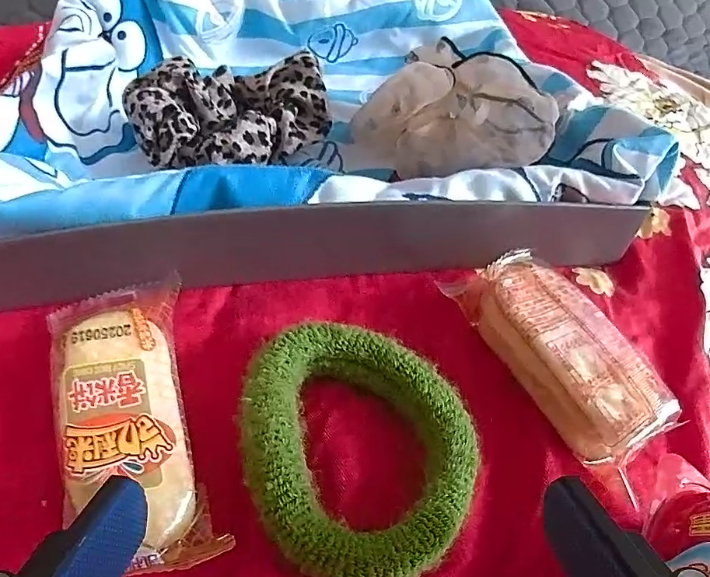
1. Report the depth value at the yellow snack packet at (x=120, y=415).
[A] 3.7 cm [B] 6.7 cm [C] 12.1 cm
C
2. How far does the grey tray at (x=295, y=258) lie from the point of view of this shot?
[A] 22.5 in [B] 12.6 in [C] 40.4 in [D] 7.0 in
D
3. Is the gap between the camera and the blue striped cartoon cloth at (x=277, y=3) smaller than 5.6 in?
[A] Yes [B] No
B
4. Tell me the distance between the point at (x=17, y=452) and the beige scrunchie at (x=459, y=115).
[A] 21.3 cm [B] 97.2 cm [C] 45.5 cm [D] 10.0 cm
A
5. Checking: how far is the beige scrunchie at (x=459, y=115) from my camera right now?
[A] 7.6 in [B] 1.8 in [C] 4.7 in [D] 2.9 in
A
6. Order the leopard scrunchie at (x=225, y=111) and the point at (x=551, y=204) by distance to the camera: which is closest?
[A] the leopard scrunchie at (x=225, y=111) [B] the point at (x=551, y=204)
B
